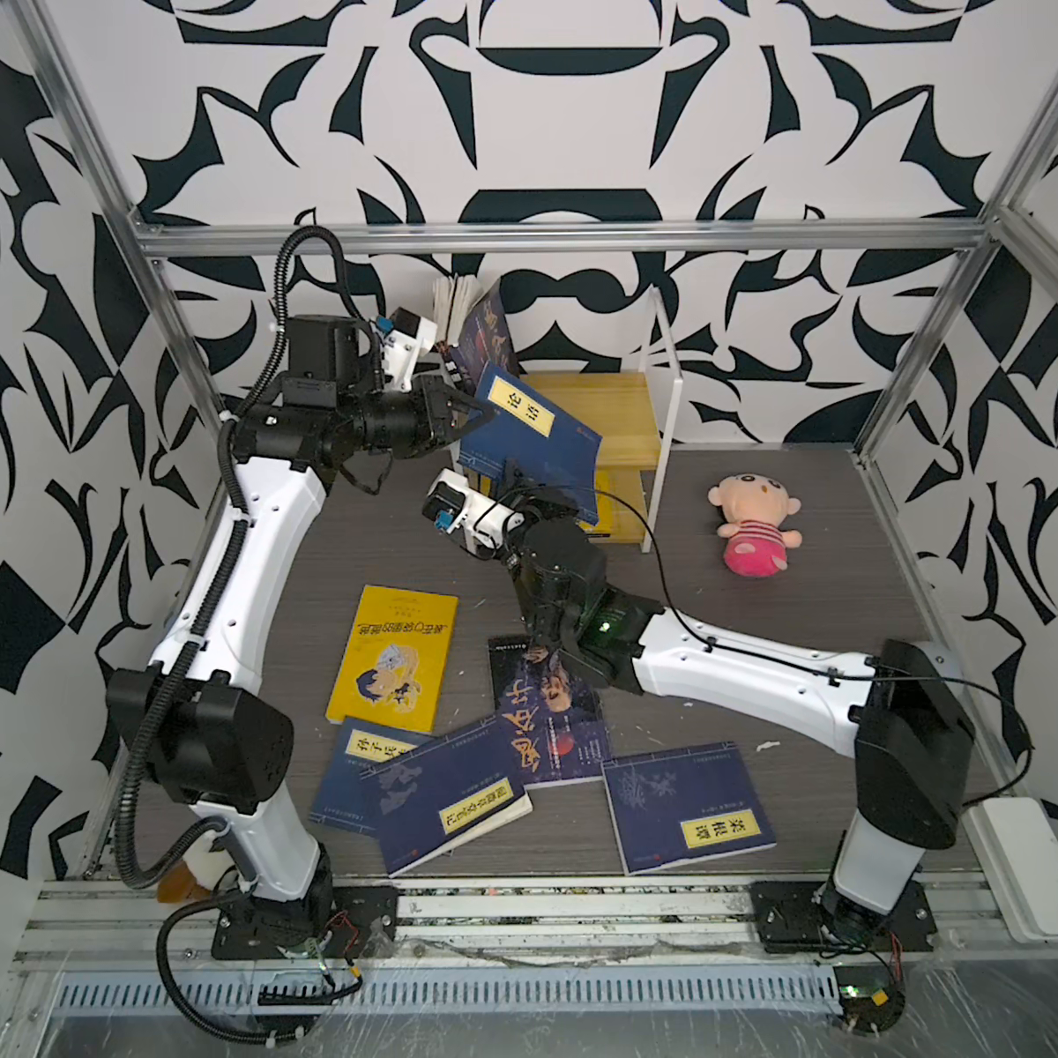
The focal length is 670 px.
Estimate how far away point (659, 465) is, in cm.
92.9
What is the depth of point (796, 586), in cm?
107.7
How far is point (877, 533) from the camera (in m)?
1.140
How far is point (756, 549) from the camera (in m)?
1.016
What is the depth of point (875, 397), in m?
1.200
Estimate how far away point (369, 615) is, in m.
1.000
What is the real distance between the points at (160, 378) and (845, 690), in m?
1.055
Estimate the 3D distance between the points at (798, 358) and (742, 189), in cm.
34.0
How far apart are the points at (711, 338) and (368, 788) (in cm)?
87.0
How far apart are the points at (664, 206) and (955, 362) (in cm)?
53.0
